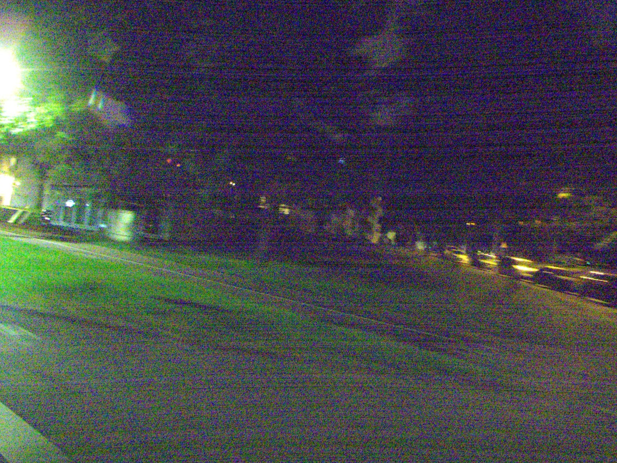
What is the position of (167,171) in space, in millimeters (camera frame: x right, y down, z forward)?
(-10111, -4087, 27918)

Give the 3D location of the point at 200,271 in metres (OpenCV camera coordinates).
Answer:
(-3.58, 1.27, 12.79)

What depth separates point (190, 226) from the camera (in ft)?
98.5

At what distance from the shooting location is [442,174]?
1103 cm

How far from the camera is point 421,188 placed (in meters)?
9.76

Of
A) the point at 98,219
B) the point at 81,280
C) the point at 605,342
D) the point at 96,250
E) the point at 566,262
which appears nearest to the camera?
the point at 81,280

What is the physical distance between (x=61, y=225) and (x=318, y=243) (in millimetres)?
19595

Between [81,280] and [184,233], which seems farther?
[184,233]

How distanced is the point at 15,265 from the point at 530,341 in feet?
36.4

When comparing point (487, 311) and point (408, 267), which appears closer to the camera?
point (487, 311)

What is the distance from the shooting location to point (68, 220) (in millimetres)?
32406

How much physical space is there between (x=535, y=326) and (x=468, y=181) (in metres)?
3.83

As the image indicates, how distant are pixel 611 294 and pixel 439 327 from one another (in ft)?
46.7

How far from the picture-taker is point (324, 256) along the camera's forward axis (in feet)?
81.1

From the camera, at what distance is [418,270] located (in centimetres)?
2210

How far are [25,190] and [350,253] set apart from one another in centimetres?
2884

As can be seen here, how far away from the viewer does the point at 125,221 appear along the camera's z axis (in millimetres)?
19274

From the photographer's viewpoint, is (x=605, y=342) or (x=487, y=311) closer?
(x=605, y=342)

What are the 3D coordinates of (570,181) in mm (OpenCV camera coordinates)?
(6684, -1224, 9464)

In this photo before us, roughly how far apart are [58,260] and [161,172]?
764 inches

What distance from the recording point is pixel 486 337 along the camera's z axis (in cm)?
771

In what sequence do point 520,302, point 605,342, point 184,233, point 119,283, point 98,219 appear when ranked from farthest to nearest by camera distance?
1. point 184,233
2. point 98,219
3. point 520,302
4. point 605,342
5. point 119,283

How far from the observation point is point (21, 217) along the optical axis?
1145 inches
